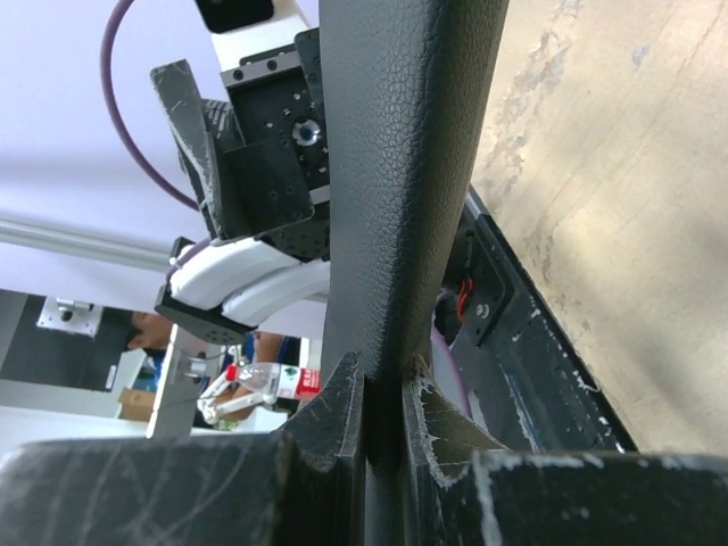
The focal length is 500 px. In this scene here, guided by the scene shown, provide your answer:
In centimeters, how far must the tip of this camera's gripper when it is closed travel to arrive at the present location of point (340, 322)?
2.0

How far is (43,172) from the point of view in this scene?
2.377ft

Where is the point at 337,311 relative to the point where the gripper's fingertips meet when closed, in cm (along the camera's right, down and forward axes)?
(-1.6, -1.6, 1.2)

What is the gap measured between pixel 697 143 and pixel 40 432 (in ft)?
11.786

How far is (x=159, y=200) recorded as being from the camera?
29.96 inches

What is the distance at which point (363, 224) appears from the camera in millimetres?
117

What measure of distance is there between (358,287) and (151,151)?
690 millimetres

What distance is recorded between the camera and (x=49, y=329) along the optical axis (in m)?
1.141

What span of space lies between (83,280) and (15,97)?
444mm

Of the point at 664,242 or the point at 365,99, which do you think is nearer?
the point at 365,99

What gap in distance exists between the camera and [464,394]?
469 millimetres

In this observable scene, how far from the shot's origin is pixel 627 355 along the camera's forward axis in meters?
0.284

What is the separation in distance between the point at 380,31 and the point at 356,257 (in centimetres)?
5.3

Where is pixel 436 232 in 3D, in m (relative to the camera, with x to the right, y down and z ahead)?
(0.014, -0.008, 0.095)

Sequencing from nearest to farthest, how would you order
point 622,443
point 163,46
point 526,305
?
point 622,443
point 526,305
point 163,46

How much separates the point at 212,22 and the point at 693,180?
0.937 feet

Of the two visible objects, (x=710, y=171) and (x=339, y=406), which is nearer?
(x=339, y=406)

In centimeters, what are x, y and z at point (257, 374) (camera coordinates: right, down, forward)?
(-20.9, 20.2, 98.9)

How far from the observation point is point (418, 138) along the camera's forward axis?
86 millimetres

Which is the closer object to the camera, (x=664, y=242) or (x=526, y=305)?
(x=664, y=242)

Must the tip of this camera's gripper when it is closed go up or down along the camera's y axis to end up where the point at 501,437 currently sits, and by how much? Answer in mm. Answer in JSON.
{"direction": "down", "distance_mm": 104}

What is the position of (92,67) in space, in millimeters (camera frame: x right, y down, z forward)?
(-340, -257, 639)

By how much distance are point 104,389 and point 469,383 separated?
3.254 feet

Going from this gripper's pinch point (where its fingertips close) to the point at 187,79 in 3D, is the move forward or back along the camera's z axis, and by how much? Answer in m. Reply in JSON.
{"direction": "forward", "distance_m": 0.121}

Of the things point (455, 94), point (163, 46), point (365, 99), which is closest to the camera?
point (455, 94)

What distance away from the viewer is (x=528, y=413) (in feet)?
1.191

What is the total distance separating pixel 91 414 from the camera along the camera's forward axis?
313.0cm
